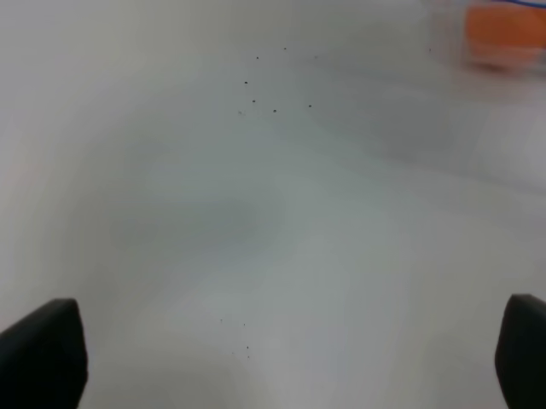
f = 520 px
- Which is at a greater distance from the camera, point column 544, row 63 or point column 320, row 363?
- point column 544, row 63
- Determine whether the point near column 504, row 34 is located at a distance greater than 10 in from the camera. Yes or no?
- yes
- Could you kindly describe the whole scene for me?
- A smooth, pale greyish surface fills most of the view, with soft shadows and a few tiny dark marks on it. Two dark, rounded gripper tips come in from the lower left and lower right edges. In the top right corner there is a blurred orange object with a thin blue line above it, partly cut off by the frame.
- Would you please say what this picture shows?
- It shows a mostly bare, pale grey surface with a blurry orange object in the top right corner and dark gripper tips at the lower left and right edges.
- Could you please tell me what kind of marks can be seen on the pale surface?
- Small dark specks
